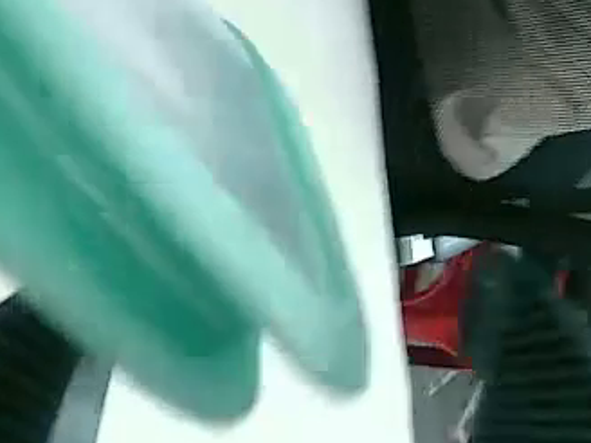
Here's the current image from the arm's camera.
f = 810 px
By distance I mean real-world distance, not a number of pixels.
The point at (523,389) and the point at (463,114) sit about 68.8 cm from each other.
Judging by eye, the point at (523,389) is 10.2 cm from the camera.
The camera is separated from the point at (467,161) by 79.0 cm.
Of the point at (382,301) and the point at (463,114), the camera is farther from the point at (463,114).
